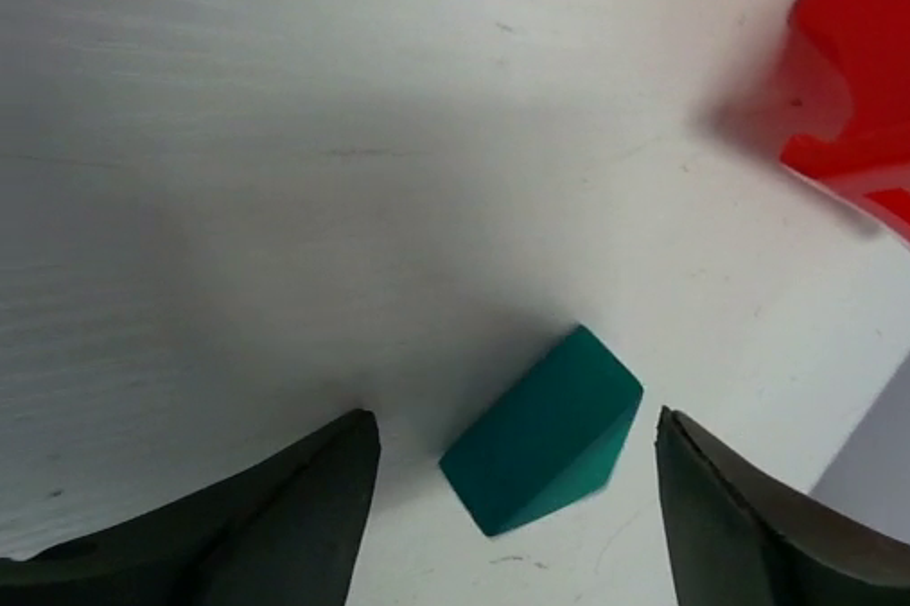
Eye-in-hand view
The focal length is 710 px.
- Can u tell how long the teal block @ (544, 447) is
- Roughly 5.0 cm
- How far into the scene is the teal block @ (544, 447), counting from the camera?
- Roughly 16.5 cm
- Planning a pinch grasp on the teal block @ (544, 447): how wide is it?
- Roughly 3.4 cm
